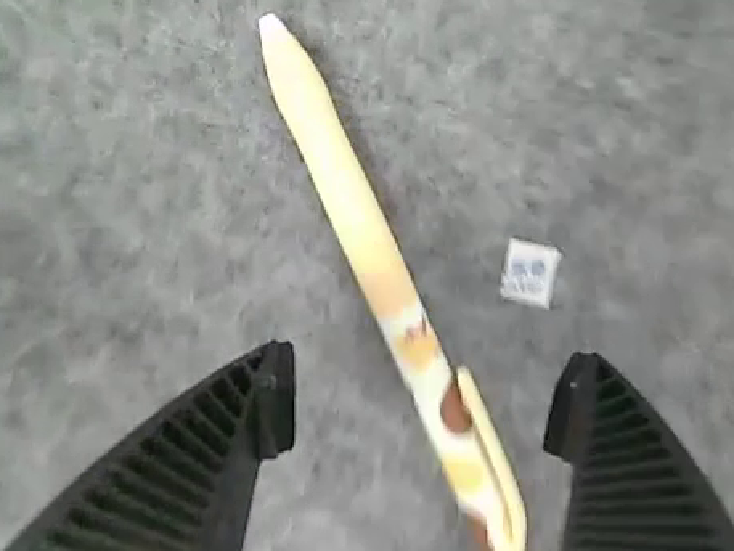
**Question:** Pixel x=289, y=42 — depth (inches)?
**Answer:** 6.0 inches.

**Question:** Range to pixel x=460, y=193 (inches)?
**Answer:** 6.6 inches.

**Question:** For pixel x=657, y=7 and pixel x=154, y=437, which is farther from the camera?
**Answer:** Pixel x=657, y=7.

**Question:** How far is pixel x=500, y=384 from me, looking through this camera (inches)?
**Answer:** 6.9 inches.

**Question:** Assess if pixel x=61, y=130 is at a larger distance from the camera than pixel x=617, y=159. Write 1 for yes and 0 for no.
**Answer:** 0

